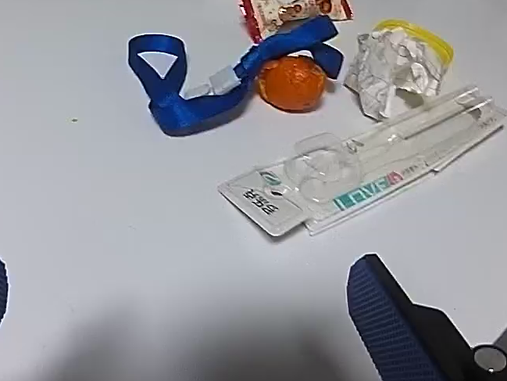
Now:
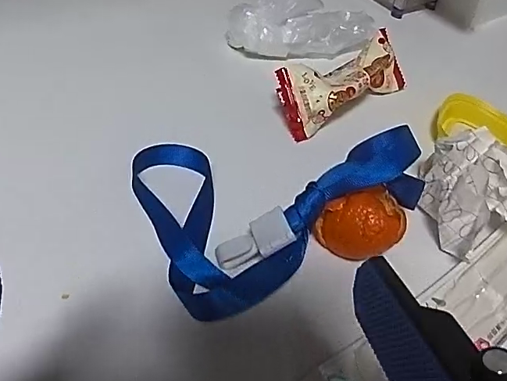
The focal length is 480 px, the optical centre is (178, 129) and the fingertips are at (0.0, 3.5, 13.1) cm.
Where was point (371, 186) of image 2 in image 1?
[296, 50]
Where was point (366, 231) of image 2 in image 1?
[293, 80]
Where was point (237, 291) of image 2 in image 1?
[194, 110]
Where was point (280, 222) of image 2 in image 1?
[230, 73]
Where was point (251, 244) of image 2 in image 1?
[209, 87]
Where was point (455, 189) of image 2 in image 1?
[368, 60]
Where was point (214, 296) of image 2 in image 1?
[176, 109]
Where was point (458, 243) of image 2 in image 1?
[376, 106]
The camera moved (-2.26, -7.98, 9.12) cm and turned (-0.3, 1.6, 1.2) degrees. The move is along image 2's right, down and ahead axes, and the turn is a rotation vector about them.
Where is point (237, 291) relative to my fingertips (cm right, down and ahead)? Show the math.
Match in image 1: (194, 110)
Lens distortion: small
Corrected for the turn = (194, 110) rotated by (0.3, -1.6, -1.2) degrees = (180, 107)
Shift in y = 107 - 291 = -184 px
Pixels from centre = 107 - 129 = -22 px
Depth = (focal length * move down - pixels from centre * move ahead) / shift = (480 * (-7.98) - (-22) * 9.12) / (-184) = (-3830.4 - (-200.64)) / (-184) = -3629.76 / (-184) = 19.7 cm
Right of the camera ~ 2.5 cm
Down from the camera ~ 7.0 cm
From the fingertips = (right, down, depth) - fingertips = (2.5, 7.0, 19.7) - (0.0, 3.5, 13.1) = (2.5, 3.5, 6.6) cm
Between the fingers? no
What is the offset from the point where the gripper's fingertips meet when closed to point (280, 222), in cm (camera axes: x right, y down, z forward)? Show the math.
Match in image 1: (230, 73)
Lens distortion: small
Corrected for the turn = (230, 73) rotated by (0.3, -1.6, -1.2) degrees = (215, 70)
Shift in y = 70 - 222 = -152 px
Pixels from centre = 70 - 129 = -59 px
Depth = (focal length * move down - pixels from centre * move ahead) / shift = (480 * (-7.98) - (-59) * 9.12) / (-152) = (-3830.4 - (-538.08)) / (-152) = -3292.32 / (-152) = 21.7 cm
Right of the camera ~ 4.8 cm
Down from the camera ~ 4.3 cm
From the fingertips = (right, down, depth) - fingertips = (4.8, 4.3, 21.7) - (0.0, 3.5, 13.1) = (4.8, 0.8, 8.6) cm
Between the fingers? no
